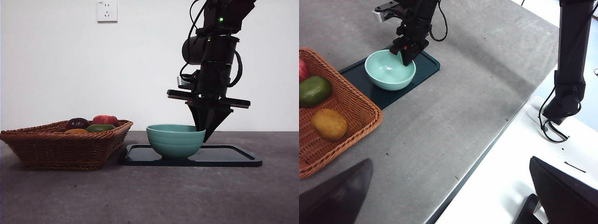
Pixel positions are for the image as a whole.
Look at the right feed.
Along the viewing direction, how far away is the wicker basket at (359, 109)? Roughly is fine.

47 cm

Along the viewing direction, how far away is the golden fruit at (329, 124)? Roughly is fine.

42 cm

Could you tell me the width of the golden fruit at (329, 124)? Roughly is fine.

7 cm

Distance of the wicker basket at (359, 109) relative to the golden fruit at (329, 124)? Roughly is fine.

7 cm

